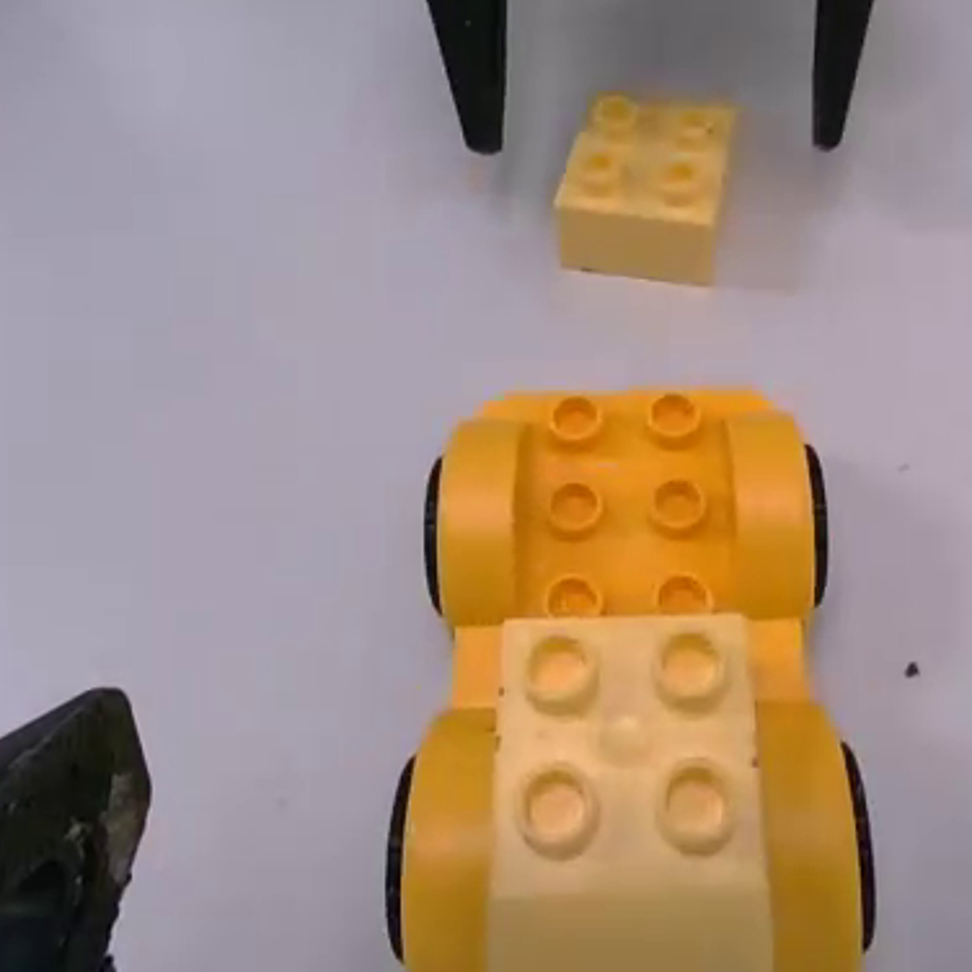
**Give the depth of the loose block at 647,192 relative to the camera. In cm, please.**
The loose block at 647,192 appears at a camera distance of 19.8 cm.

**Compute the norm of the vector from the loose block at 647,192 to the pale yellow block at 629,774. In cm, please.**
Measured point to point, the loose block at 647,192 and the pale yellow block at 629,774 are 11.5 cm apart.

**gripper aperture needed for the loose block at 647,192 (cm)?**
For the loose block at 647,192, the width is 3.2 cm.

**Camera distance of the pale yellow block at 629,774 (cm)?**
The estimated depth of the pale yellow block at 629,774 from the camera is 11.8 cm.

